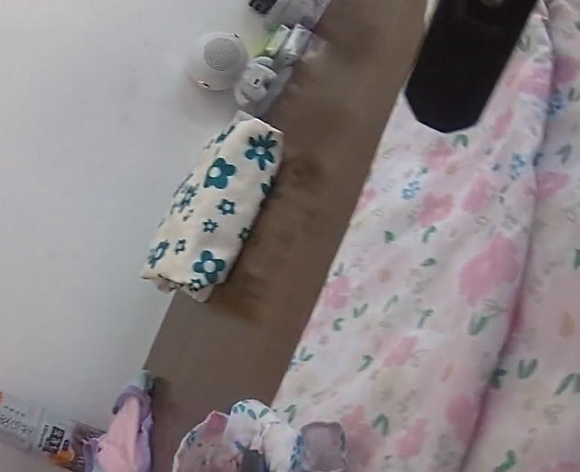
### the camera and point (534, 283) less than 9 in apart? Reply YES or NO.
YES

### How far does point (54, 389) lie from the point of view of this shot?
23.3 in.

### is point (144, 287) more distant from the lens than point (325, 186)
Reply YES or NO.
YES

